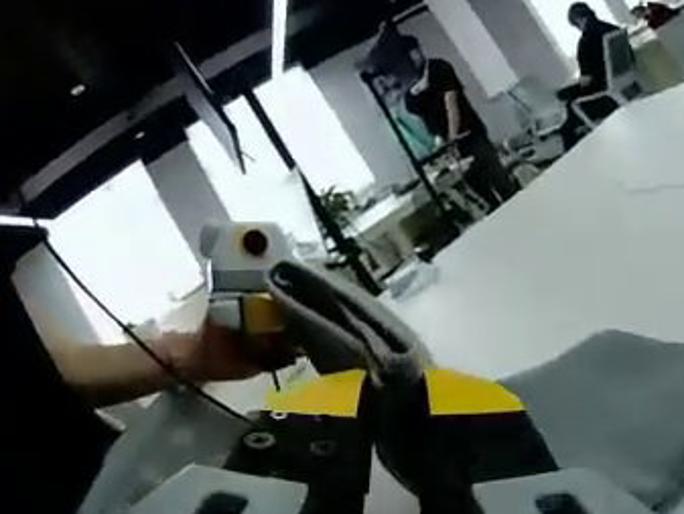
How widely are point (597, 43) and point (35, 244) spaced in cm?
612.1

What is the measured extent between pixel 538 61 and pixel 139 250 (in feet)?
16.36

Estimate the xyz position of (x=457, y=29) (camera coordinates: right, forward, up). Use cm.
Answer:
(131.7, 428.7, 258.5)

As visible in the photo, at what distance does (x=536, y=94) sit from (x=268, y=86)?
3151 millimetres

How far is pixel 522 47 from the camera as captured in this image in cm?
390.6

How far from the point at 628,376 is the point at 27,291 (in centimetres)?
591.1

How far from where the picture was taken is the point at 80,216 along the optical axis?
4516 millimetres

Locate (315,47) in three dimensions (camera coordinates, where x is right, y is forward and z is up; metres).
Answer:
(-0.360, 4.799, 2.536)

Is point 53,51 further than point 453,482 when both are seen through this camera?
Yes

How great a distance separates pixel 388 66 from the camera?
2.07 metres

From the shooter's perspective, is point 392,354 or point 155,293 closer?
point 392,354

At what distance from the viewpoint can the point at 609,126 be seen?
0.98 meters

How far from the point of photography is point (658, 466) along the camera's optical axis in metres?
0.19

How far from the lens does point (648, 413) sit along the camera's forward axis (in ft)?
0.76

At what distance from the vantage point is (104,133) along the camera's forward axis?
3.96 m

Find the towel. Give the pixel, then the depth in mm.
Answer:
(632, 405), 250 mm

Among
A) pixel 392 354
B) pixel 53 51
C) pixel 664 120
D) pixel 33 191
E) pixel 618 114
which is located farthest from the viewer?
pixel 33 191

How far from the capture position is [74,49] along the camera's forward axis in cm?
258.6
